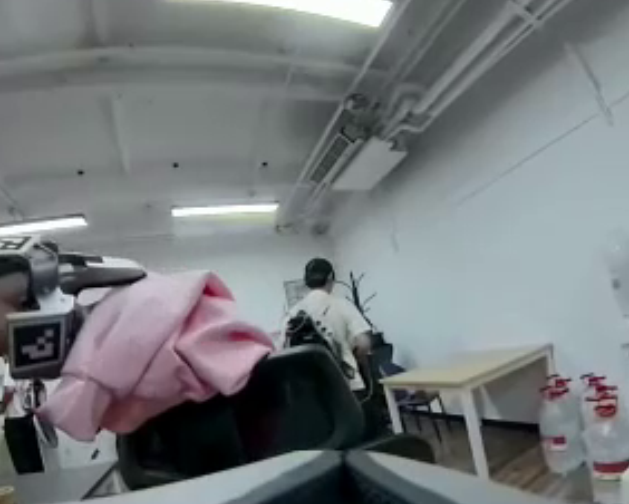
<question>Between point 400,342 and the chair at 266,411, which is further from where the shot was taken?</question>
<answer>point 400,342</answer>
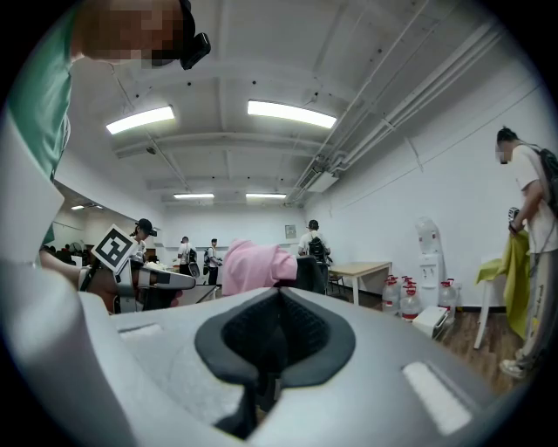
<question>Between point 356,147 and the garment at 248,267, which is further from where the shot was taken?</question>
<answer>point 356,147</answer>
